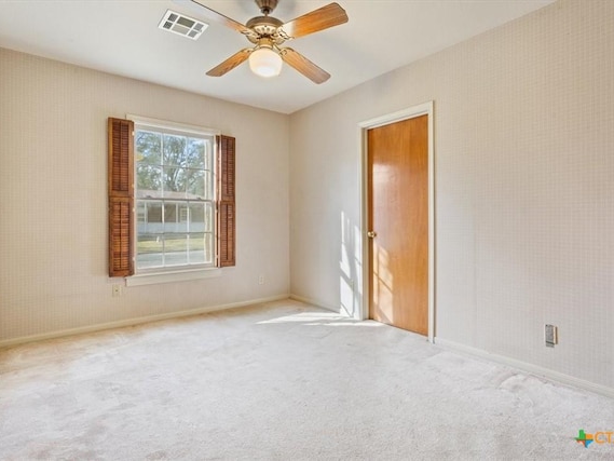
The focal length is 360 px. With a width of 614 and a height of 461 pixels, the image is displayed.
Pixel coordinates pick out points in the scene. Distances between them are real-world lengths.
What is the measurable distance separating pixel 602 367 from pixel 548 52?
2.12 meters

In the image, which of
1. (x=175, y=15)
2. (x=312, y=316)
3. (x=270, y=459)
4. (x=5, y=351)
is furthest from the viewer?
(x=312, y=316)

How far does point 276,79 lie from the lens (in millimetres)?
3751

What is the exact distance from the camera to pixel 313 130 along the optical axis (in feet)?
15.2

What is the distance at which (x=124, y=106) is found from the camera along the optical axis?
3.82 meters

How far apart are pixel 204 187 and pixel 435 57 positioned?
2878mm

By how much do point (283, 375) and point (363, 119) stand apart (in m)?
2.72

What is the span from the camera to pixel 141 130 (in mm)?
3945

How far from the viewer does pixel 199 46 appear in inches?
122

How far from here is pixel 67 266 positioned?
352 cm

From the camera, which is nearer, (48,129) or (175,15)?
(175,15)

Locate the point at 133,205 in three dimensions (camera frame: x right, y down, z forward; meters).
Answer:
(-1.81, -0.26, 3.83)

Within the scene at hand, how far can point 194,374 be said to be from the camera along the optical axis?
8.51 ft

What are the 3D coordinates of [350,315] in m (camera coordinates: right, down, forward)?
(0.50, 0.98, 4.09)

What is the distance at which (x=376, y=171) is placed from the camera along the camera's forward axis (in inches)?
152

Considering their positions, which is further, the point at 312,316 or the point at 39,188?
the point at 312,316

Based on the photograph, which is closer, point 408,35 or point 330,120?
point 408,35

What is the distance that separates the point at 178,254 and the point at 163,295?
0.48 meters

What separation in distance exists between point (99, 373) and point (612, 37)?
13.3ft

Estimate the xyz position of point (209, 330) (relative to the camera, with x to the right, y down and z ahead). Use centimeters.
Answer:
(-96, 100, 360)

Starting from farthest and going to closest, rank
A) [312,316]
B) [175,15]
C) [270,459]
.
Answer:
[312,316] > [175,15] > [270,459]

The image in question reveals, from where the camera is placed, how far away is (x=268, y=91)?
4.12 meters

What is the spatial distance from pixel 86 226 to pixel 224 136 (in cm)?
180
